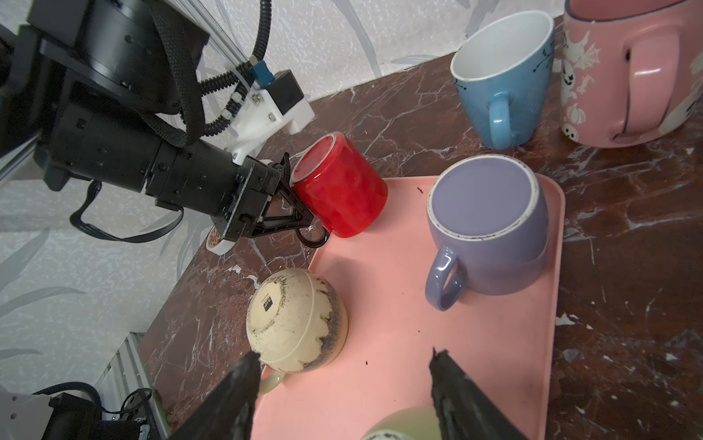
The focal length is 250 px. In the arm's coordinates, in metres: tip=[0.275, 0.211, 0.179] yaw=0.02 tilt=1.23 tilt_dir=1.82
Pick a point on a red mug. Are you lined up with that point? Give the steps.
Red mug: at (342, 186)
Going straight down, the gripper lands at: (453, 404)
Error right in the image ≈ -0.036 m
Error up in the image ≈ 0.171 m
Image right, in the arm's axes = (cos(yaw), sin(yaw)) = (cos(0.02), sin(0.02)) = (1.000, 0.020)
Image up, in the arm's axes = (-sin(yaw), cos(yaw)) = (-0.020, 1.000)
Move = error right × image right + error up × image up = -0.036 × (1.000, 0.020) + 0.171 × (-0.020, 1.000) = (-0.039, 0.170) m
Goal = tip + move = (0.275, 0.211) + (-0.039, 0.170) = (0.236, 0.381) m
Distance to move = √((-0.039)² + 0.170²) = 0.174 m
Lined up (within 0.02 m)? 0.174 ≥ 0.02, so no
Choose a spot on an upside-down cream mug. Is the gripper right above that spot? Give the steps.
Upside-down cream mug: at (293, 320)
Going straight down, the gripper lands at: (453, 404)
Error right in the image ≈ -0.107 m
Error up in the image ≈ 0.061 m
Image right, in the arm's axes = (cos(yaw), sin(yaw)) = (cos(0.02), sin(0.02)) = (1.000, 0.020)
Image up, in the arm's axes = (-sin(yaw), cos(yaw)) = (-0.020, 1.000)
Move = error right × image right + error up × image up = -0.107 × (1.000, 0.020) + 0.061 × (-0.020, 1.000) = (-0.108, 0.059) m
Goal = tip + move = (0.275, 0.211) + (-0.108, 0.059) = (0.167, 0.270) m
Distance to move = √((-0.108)² + 0.059²) = 0.123 m
Lined up (within 0.02 m)? 0.123 ≥ 0.02, so no
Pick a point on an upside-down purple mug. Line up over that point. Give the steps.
Upside-down purple mug: at (491, 228)
Going straight down, the gripper lands at: (453, 404)
Error right in the image ≈ 0.072 m
Error up in the image ≈ 0.082 m
Image right, in the arm's axes = (cos(yaw), sin(yaw)) = (cos(0.02), sin(0.02)) = (1.000, 0.020)
Image up, in the arm's axes = (-sin(yaw), cos(yaw)) = (-0.020, 1.000)
Move = error right × image right + error up × image up = 0.072 × (1.000, 0.020) + 0.082 × (-0.020, 1.000) = (0.070, 0.083) m
Goal = tip + move = (0.275, 0.211) + (0.070, 0.083) = (0.345, 0.294) m
Distance to move = √(0.070² + 0.083²) = 0.109 m
Lined up already (within 0.02 m)? 0.109 ≥ 0.02, so no
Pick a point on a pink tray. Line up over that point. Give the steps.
Pink tray: at (399, 343)
Going straight down, the gripper lands at: (453, 404)
Error right in the image ≈ -0.038 m
Error up in the image ≈ 0.050 m
Image right, in the arm's axes = (cos(yaw), sin(yaw)) = (cos(0.02), sin(0.02)) = (1.000, 0.020)
Image up, in the arm's axes = (-sin(yaw), cos(yaw)) = (-0.020, 1.000)
Move = error right × image right + error up × image up = -0.038 × (1.000, 0.020) + 0.050 × (-0.020, 1.000) = (-0.039, 0.049) m
Goal = tip + move = (0.275, 0.211) + (-0.039, 0.049) = (0.236, 0.260) m
Distance to move = √((-0.039)² + 0.049²) = 0.063 m
Lined up already (within 0.02 m)? 0.063 ≥ 0.02, so no
